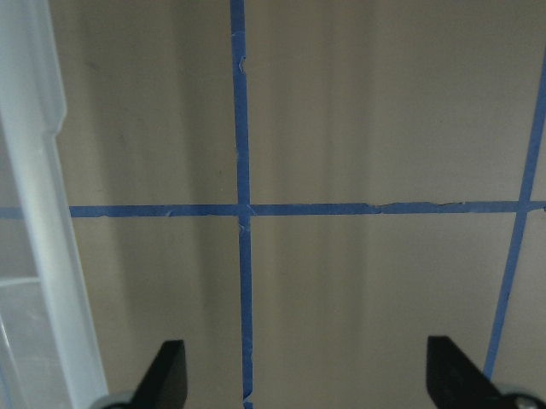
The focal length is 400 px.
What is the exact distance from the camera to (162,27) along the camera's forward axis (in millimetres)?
283

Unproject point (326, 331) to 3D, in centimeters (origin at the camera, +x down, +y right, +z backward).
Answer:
(12.0, 4.9, -37.4)

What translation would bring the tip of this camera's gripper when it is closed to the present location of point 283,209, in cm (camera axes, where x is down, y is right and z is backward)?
(-5.4, -0.4, -17.2)

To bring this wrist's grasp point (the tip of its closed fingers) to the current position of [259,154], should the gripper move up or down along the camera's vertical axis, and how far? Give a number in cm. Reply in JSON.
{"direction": "up", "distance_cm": 9.8}

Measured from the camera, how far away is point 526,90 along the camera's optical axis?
1.008 ft

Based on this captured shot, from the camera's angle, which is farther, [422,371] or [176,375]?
[422,371]

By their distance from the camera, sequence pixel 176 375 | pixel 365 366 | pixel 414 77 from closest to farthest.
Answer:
1. pixel 176 375
2. pixel 414 77
3. pixel 365 366

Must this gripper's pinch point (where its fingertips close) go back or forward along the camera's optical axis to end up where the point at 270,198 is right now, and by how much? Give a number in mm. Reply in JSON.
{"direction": "forward", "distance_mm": 169}

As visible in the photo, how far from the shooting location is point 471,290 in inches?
14.36

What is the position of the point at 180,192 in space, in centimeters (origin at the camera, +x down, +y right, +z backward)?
(-0.9, -7.7, -32.4)

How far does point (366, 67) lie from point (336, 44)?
2.8cm

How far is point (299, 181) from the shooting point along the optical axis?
0.325 metres

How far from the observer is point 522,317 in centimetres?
37.7

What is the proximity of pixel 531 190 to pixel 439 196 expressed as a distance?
0.079 meters

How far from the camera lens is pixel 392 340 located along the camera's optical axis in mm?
380

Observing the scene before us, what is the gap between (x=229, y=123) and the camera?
30.7 centimetres

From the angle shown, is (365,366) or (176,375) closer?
(176,375)

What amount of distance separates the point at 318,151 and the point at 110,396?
1.021ft

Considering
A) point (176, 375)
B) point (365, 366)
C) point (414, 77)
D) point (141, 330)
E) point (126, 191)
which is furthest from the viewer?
point (365, 366)

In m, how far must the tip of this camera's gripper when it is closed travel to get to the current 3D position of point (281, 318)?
0.213

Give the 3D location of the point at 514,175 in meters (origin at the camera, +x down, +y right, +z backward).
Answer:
(-0.025, 0.200, -0.329)

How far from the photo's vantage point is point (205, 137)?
0.310m

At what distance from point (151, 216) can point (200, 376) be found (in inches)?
6.70

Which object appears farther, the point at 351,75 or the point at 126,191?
the point at 126,191

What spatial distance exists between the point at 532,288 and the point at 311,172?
238 mm

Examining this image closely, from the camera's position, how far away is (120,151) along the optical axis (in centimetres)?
31.1

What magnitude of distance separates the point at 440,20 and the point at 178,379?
291mm
